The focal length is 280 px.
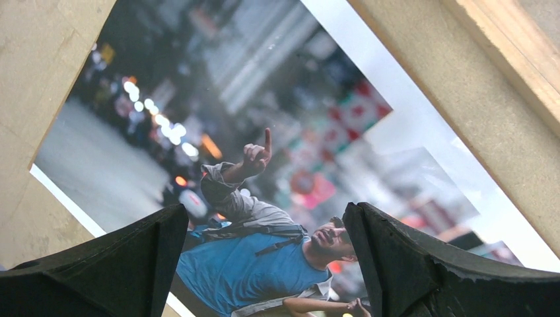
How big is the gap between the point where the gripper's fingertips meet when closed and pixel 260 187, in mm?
58

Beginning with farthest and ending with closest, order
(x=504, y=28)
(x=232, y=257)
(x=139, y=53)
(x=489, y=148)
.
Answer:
(x=232, y=257) > (x=139, y=53) > (x=489, y=148) > (x=504, y=28)

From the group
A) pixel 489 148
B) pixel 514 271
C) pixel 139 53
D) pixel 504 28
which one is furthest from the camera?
pixel 139 53

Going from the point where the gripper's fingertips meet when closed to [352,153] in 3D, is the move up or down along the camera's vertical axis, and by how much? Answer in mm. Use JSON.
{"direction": "up", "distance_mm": 30}

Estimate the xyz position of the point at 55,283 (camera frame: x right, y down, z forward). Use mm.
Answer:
(-52, 28, 64)

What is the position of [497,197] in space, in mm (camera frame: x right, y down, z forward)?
(122, 21, 161)

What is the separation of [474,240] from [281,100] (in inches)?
5.81

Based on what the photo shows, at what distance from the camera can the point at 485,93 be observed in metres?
0.147

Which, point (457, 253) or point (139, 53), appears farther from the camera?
point (139, 53)

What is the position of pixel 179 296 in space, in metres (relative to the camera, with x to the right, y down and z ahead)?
(-0.104, 0.135, 0.280)

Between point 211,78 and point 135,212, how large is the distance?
14.8 centimetres

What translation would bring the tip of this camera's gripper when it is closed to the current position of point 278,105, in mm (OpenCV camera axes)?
(4, -59, 29)

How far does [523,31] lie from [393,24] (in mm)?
59

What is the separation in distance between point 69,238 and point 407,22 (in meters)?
0.367

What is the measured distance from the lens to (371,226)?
0.126m

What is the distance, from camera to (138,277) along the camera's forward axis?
0.100 metres

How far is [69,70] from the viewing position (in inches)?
8.56

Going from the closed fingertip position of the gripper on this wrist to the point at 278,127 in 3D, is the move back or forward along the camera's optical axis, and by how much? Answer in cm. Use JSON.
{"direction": "forward", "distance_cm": 3.5}

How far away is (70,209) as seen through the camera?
0.273 m

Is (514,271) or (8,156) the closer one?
(514,271)

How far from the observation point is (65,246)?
0.309 m

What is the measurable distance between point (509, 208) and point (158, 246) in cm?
18.7

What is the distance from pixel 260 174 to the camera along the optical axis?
20.1cm

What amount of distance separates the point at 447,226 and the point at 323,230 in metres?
0.079

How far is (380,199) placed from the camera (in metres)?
0.181

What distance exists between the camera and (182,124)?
0.202 meters
